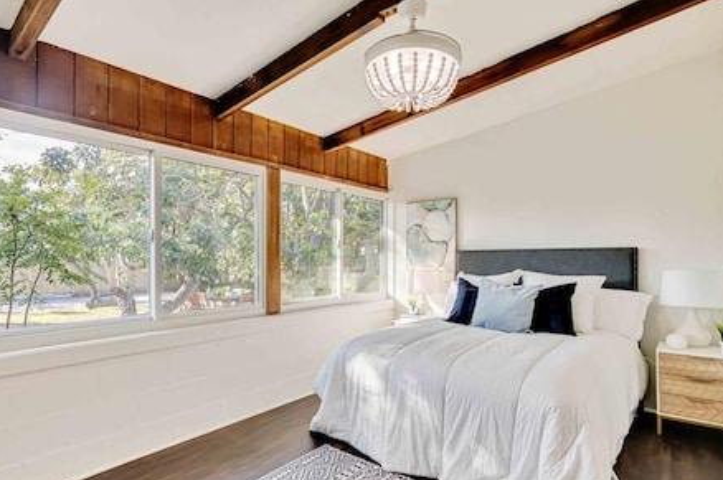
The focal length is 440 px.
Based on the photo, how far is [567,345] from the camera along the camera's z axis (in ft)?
9.05

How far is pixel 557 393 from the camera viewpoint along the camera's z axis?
1.98 meters

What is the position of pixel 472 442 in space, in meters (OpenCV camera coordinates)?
(0.54, 1.01, 2.20)

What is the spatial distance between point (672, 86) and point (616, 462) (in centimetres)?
283

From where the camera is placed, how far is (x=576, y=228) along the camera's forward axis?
398cm

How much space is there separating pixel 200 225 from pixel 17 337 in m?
1.32

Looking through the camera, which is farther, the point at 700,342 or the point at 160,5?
the point at 700,342

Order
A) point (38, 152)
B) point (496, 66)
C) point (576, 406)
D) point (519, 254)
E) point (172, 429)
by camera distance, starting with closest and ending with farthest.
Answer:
1. point (576, 406)
2. point (38, 152)
3. point (172, 429)
4. point (496, 66)
5. point (519, 254)

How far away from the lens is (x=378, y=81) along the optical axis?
210 cm

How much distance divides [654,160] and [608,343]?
5.40ft

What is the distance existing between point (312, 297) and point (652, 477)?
2805mm

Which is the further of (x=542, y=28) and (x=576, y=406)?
(x=542, y=28)

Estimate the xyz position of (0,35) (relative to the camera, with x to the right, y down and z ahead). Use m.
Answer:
(-1.80, -1.02, 2.16)

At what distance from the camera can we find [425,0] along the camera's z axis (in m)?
2.26

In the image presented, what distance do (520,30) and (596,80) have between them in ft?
4.11

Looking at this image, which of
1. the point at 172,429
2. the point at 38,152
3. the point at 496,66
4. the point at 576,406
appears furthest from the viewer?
the point at 496,66

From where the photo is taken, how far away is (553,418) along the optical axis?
190 cm

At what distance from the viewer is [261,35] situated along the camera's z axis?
252cm

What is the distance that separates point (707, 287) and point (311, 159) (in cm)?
312

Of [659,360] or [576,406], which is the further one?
[659,360]

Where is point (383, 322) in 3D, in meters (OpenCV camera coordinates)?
(0.23, 0.92, 4.87)

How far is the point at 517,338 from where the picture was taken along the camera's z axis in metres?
2.94

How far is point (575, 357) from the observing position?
2.48m
